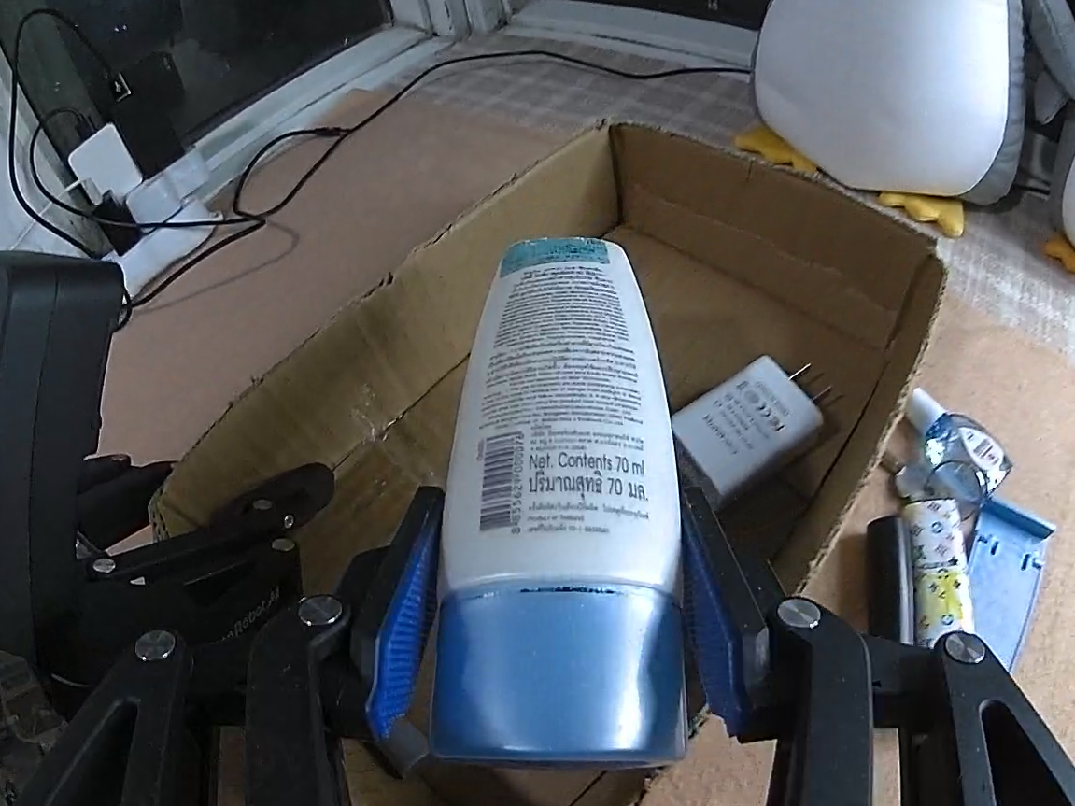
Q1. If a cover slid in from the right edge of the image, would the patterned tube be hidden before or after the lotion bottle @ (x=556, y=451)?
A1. Before.

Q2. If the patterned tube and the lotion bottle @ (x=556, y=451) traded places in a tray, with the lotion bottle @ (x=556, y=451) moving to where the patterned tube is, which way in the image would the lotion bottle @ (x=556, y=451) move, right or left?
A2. Right.

